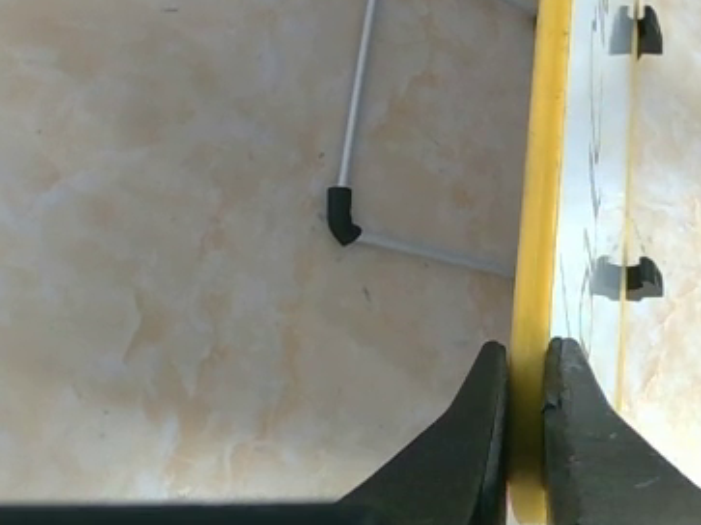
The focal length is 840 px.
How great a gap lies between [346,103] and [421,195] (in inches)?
2.16

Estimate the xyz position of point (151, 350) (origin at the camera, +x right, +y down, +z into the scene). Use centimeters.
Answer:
(-7.3, 3.3, 34.1)

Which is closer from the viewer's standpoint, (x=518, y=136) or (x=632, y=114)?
(x=518, y=136)

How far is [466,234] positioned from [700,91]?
20.7 cm

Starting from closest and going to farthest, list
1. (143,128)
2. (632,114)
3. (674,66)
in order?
(143,128)
(632,114)
(674,66)

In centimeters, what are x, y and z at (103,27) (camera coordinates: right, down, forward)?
(-9.5, -9.3, 35.7)

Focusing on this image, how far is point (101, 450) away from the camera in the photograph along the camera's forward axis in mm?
328

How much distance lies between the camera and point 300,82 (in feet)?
1.261

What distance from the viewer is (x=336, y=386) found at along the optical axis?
14.41 inches

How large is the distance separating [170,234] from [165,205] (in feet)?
0.039

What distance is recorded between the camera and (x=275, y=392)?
35.5 cm

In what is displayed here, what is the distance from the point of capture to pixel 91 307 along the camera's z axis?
1.101ft

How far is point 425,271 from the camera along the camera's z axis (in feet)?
1.284

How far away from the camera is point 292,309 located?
0.365 meters

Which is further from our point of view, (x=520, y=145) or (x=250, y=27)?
(x=520, y=145)

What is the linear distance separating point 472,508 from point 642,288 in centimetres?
35.1

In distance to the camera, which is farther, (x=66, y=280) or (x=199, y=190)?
(x=199, y=190)

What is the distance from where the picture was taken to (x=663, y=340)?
44.2 centimetres

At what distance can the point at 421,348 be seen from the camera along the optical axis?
384mm

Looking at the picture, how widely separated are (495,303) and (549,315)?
0.891ft

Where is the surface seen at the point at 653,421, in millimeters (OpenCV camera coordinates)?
(163, 87, 430)

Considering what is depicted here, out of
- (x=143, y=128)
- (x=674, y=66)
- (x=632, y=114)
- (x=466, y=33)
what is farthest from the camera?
(x=674, y=66)

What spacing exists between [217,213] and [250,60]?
0.070m
